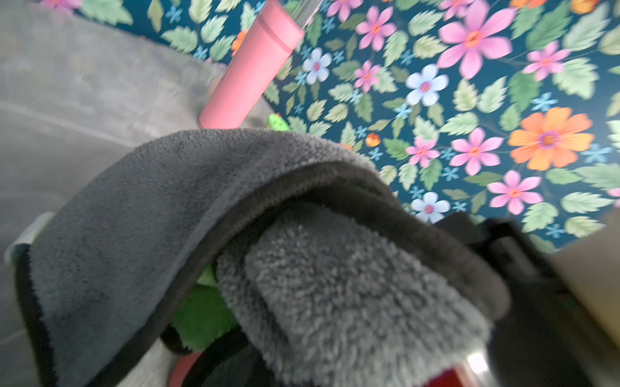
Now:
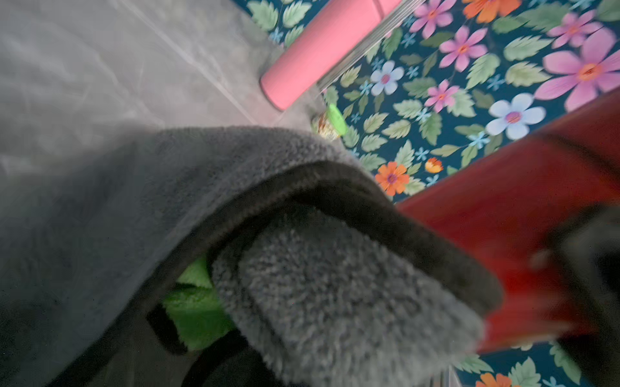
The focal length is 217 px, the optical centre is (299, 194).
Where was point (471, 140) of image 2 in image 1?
[397, 112]
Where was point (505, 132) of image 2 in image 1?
[421, 100]
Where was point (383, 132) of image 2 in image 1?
[325, 117]
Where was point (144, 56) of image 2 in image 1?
[92, 168]
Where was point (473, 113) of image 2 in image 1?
[394, 88]
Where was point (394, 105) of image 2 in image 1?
[330, 91]
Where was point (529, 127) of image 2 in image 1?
[438, 93]
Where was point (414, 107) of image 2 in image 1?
[347, 90]
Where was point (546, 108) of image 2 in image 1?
[448, 75]
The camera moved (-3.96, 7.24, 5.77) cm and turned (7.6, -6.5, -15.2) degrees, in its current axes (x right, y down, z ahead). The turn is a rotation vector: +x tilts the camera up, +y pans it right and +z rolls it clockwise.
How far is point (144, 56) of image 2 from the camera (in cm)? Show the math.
In image 1: (92, 168)
Lens distortion: small, but non-square pixels can throw off triangulation
Depth ≈ 20.0 cm
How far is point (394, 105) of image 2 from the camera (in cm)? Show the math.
In image 1: (330, 91)
Lens distortion: small
Without the rotation = (330, 91) rotated by (-7.6, 6.5, 15.2) degrees = (375, 136)
Disparity in y = 136 − 105 = 31 px
Pixels from centre = 136 − 194 = -58 px
Depth = (focal length × move down − pixels from centre × move ahead) / disparity = (217 × 7.24 − (-58) × 5.77) / 31 = (1571.08 − (-334.66)) / 31 = 1905.74 / 31 = 61.5 cm
